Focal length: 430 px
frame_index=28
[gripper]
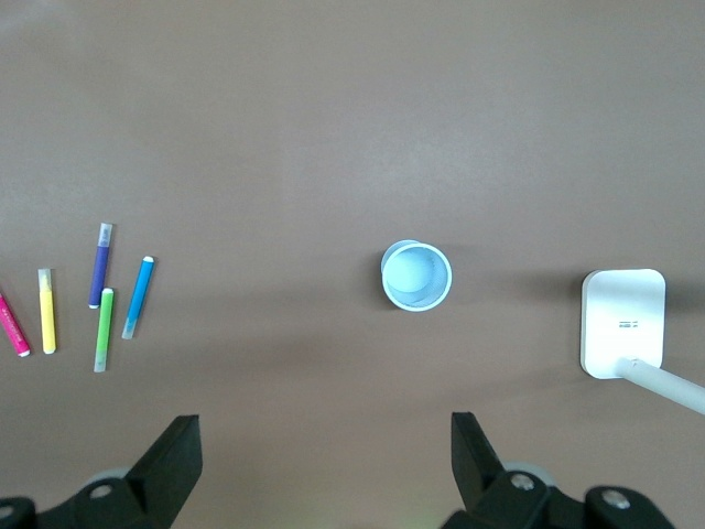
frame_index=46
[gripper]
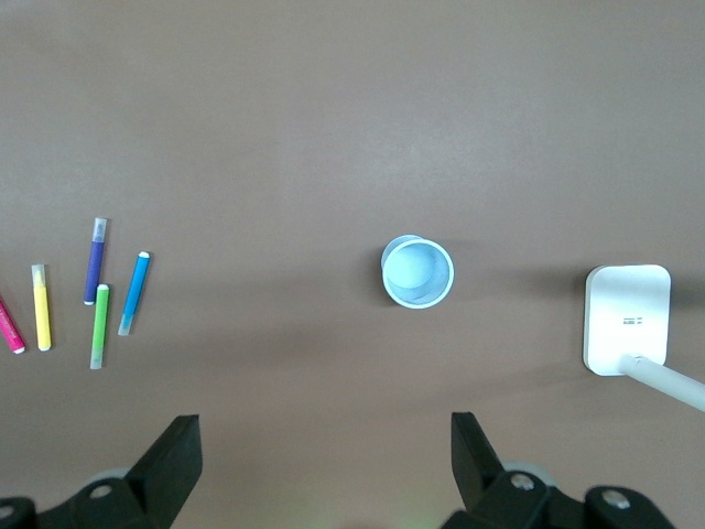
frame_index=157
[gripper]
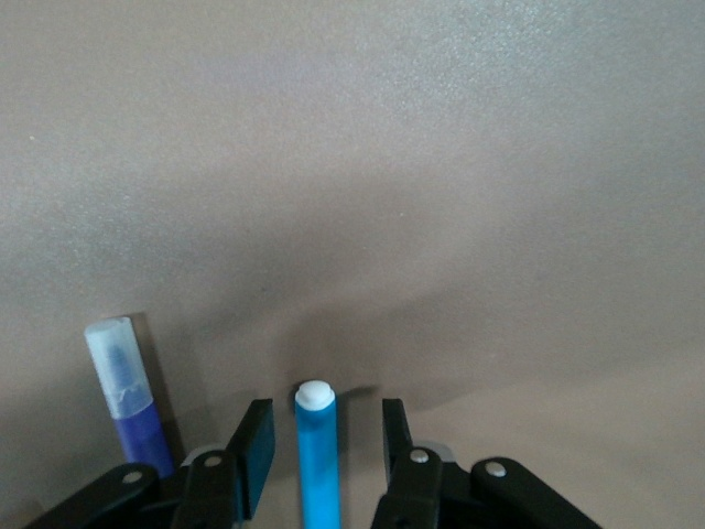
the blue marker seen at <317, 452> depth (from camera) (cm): 16.6
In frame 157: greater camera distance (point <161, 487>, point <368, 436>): point <368, 436>
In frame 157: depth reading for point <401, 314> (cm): 16.5
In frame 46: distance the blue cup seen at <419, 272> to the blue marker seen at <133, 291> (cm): 42.3
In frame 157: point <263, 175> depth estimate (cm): 15.0
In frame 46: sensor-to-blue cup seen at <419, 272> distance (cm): 62.8
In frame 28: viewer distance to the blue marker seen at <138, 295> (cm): 64.1
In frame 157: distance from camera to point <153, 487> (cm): 10.7
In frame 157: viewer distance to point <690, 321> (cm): 16.8
